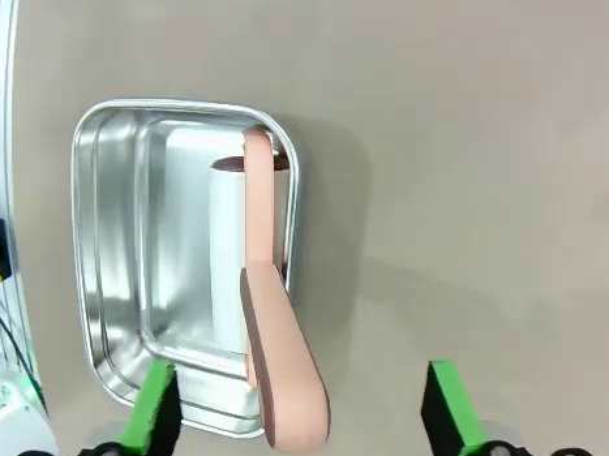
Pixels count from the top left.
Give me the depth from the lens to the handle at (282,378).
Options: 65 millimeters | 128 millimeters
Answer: 128 millimeters
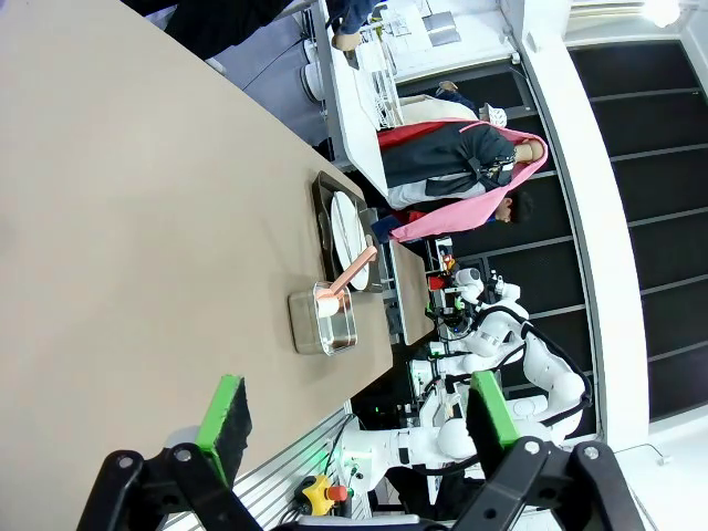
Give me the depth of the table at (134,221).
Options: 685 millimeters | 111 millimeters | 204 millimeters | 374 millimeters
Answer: 374 millimeters
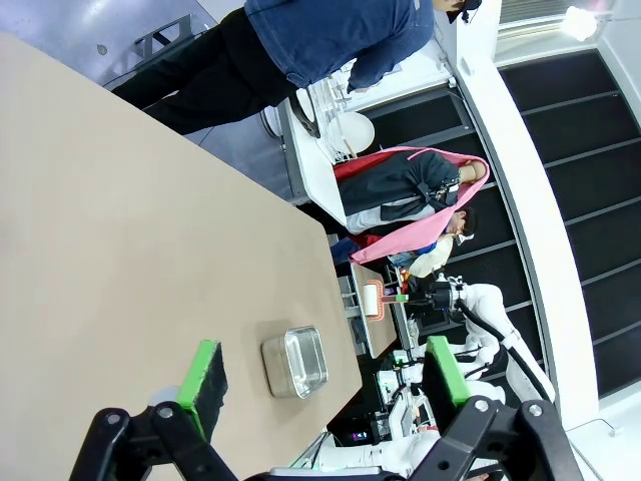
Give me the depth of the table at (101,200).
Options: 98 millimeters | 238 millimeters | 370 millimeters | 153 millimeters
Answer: 370 millimeters
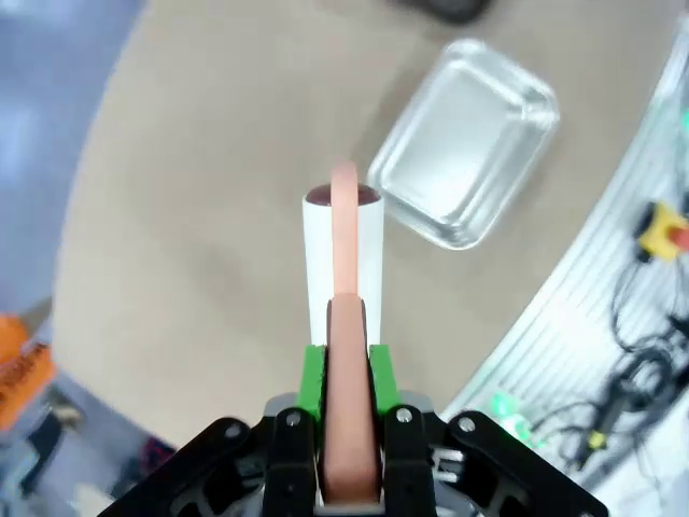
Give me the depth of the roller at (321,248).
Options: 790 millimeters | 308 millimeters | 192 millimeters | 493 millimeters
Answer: 192 millimeters
